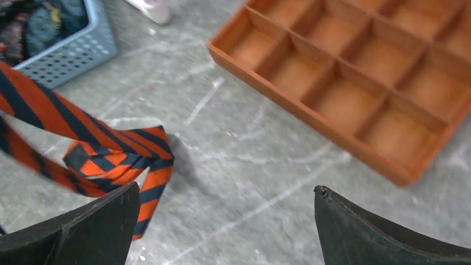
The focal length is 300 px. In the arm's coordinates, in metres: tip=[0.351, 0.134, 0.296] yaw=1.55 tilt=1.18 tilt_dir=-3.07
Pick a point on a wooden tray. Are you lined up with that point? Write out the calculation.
Wooden tray: pixel (378, 62)
Where the gripper would land if lowered vertically: (277, 228)
Gap right in the image ≈ 0.159 m
Gap up in the image ≈ 0.234 m
Image right, in the arm's axes = (cos(yaw), sin(yaw)) = (cos(1.55), sin(1.55)) = (0.021, 1.000)
Image up, in the arm's axes = (-sin(yaw), cos(yaw)) = (-1.000, 0.021)
Move = gap right × image right + gap up × image up = 0.159 × (0.021, 1.000) + 0.234 × (-1.000, 0.021) = (-0.231, 0.164) m
Target = tip + move = (0.351, 0.134) + (-0.231, 0.164) = (0.120, 0.298) m
Distance to move = √((-0.231)² + 0.164²) = 0.283 m
Lined up (within 0.02 m)? 0.283 ≥ 0.02, so no
